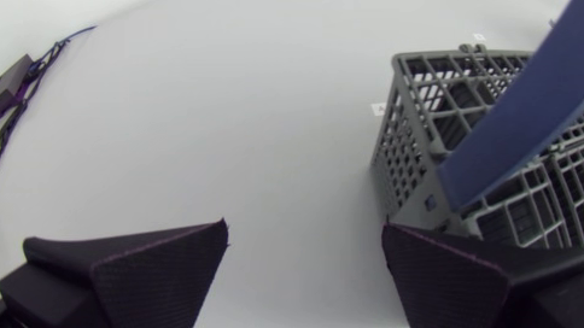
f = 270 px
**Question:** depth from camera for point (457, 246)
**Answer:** around 5.7 centimeters

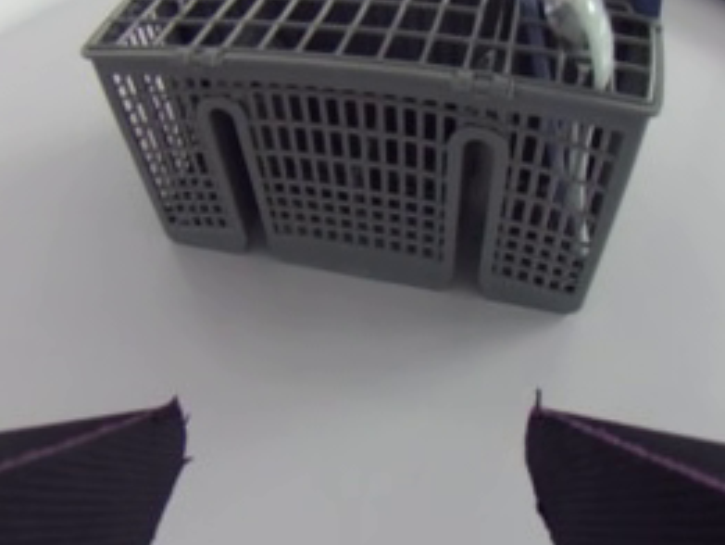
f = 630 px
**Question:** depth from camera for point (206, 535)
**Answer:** around 22.3 centimeters

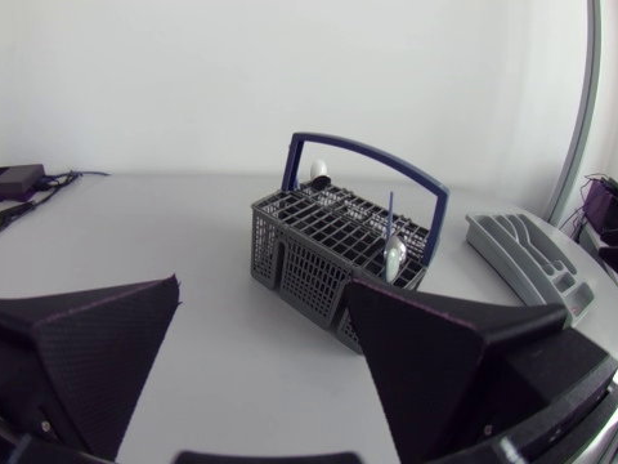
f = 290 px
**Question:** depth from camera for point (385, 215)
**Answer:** around 40.5 centimeters

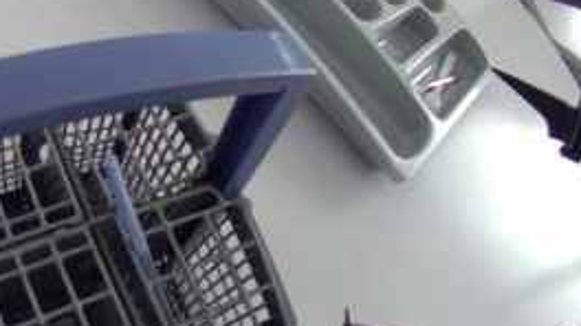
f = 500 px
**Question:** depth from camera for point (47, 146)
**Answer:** around 18.7 centimeters

